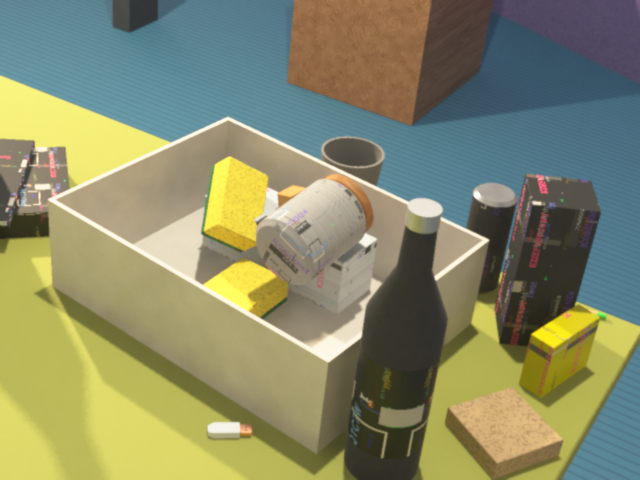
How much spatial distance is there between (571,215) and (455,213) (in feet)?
6.613

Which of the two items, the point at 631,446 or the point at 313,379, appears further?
the point at 631,446

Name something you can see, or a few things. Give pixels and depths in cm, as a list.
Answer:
- jar (314,229): 117.7 cm
- can (492,226): 129.3 cm

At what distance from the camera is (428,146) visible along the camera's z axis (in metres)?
3.514

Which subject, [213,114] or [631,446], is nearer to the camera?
[631,446]

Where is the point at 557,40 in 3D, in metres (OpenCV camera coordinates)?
(0.950, -0.798, 4.343)

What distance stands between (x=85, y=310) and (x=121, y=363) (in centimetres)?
10.4

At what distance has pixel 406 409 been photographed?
100.8cm

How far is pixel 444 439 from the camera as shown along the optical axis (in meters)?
1.129

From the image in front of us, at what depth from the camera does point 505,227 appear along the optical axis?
1.299 meters

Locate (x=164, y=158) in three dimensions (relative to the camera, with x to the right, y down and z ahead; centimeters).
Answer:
(-19.3, -10.1, 134.6)

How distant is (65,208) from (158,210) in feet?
0.622

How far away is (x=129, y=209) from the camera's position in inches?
52.44

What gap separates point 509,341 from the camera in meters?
1.269

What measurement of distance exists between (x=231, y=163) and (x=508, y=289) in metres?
0.360

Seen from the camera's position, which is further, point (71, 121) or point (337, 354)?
point (71, 121)

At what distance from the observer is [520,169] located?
3443 millimetres

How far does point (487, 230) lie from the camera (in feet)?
4.255
